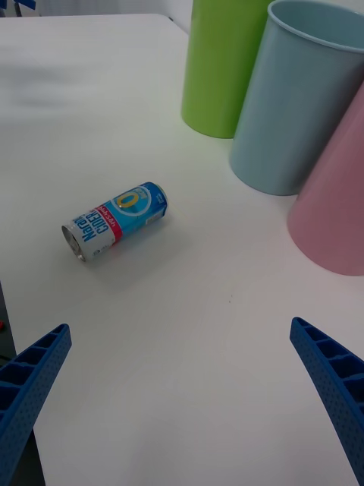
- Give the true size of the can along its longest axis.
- 138 mm
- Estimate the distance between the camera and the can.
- 360 mm
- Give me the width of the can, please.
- 49 mm
